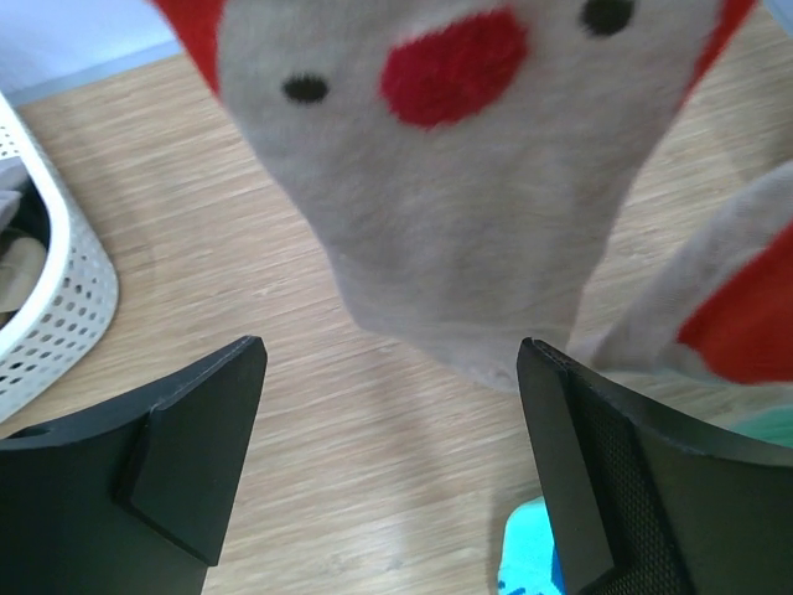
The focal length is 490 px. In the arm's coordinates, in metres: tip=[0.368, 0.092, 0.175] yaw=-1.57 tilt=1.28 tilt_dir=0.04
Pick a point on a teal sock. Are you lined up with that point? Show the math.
Teal sock: pixel (529, 570)
Going straight down, the gripper lands at: (435, 429)
Error right in the picture: about 0.048 m
Error up in the picture: about -0.073 m
Picture right, in the arm's axes = (cos(yaw), sin(yaw)) = (cos(-1.57), sin(-1.57)) = (0.001, -1.000)
Picture up, in the arm's axes = (-sin(yaw), cos(yaw)) = (1.000, 0.001)
Move = error right * picture right + error up * picture up = 0.048 * (0.001, -1.000) + (-0.073) * (1.000, 0.001) = (-0.073, -0.048) m
Target = tip + move = (0.368, 0.092) + (-0.073, -0.048) = (0.295, 0.044) m
Length of the move = sqrt((-0.073)^2 + (-0.048)^2) = 0.087 m
Lined up (within 0.02 m)? 0.087 >= 0.02, so no
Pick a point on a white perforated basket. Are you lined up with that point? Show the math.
White perforated basket: pixel (67, 312)
Going straight down, the gripper lands at: (435, 429)
Error right in the picture: about -0.220 m
Error up in the picture: about 0.065 m
Picture right, in the arm's axes = (cos(yaw), sin(yaw)) = (cos(-1.57), sin(-1.57)) = (0.001, -1.000)
Picture up, in the arm's axes = (-sin(yaw), cos(yaw)) = (1.000, 0.001)
Move = error right * picture right + error up * picture up = -0.220 * (0.001, -1.000) + 0.065 * (1.000, 0.001) = (0.065, 0.220) m
Target = tip + move = (0.368, 0.092) + (0.065, 0.220) = (0.433, 0.312) m
Length of the move = sqrt(0.065^2 + 0.220^2) = 0.229 m
Lined up (within 0.02 m)? 0.229 >= 0.02, so no
